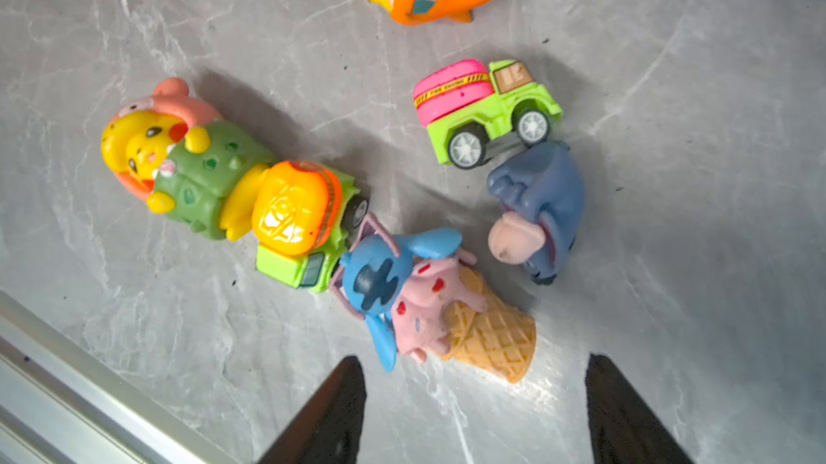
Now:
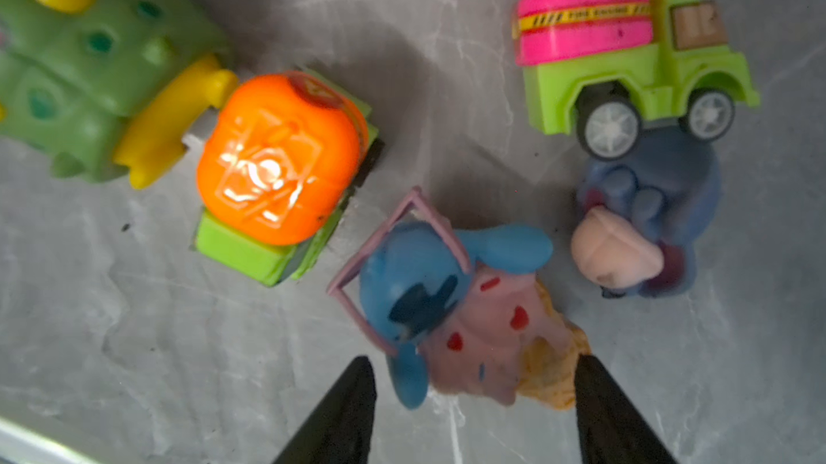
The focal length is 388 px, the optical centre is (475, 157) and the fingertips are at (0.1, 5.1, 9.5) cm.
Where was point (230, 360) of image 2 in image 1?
[295, 375]
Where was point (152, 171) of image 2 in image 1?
[238, 230]
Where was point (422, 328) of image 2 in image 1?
[376, 297]
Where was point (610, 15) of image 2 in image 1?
[454, 86]
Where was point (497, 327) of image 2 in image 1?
[425, 293]
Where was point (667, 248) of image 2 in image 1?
[541, 224]
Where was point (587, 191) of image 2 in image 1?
[500, 203]
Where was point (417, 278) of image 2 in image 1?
[366, 262]
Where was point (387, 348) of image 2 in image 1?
[361, 317]
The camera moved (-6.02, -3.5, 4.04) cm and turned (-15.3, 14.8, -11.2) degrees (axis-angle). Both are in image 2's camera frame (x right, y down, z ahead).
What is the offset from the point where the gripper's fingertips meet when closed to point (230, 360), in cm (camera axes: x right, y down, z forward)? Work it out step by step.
In image 1: (295, 375)
Lens distortion: small
Corrected for the turn = (295, 375) rotated by (15.3, -14.8, 11.2) degrees = (147, 230)
Disparity in y = 230 − 360 = -130 px
Pixels from centre = 230 − 157 = 73 px
Depth = (focal length × move down − pixels from centre × move ahead) ÷ disparity = (388 × (-3.5) − 73 × 4.04) ÷ (-130) = (-1358 − 294.92) ÷ (-130) = -1652.92 ÷ (-130) = 12.7 cm
Right of the camera ≈ -8.0 cm
Down from the camera ≈ 6.3 cm
From the fingertips = (right, down, depth) − fingertips = (-8.0, 6.3, 12.7) − (0.1, 5.1, 9.5) = (-8.1, 1.2, 3.2) cm
Would closing now pinch that exact spot? no
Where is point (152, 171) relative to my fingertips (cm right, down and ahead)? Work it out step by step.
In image 1: (238, 230)
Lens distortion: small
Corrected for the turn = (238, 230) rotated by (15.3, -14.8, 11.2) degrees = (68, 60)
Disparity in y = 60 − 171 = -111 px
Pixels from centre = 60 − 157 = -97 px
Depth = (focal length × move down − pixels from centre × move ahead) ÷ disparity = (388 × (-3.5) − (-97) × 4.04) ÷ (-111) = (-1358 − (-391.88)) ÷ (-111) = -966.12 ÷ (-111) = 8.7 cm
Right of the camera = (x − centre x) × depth ÷ focal length = (152 − 475) × 8.7 ÷ 388 = -7.2 cm
Down from the camera = (y − centre y) × depth ÷ focal length = (171 − 157) × 8.7 ÷ 388 = 0.3 cm
From the fingertips = (right, down, depth) − fingertips = (-7.2, 0.3, 8.7) − (0.1, 5.1, 9.5) = (-7.3, -4.8, -0.8) cm
Would closing now pinch that exact spot? no
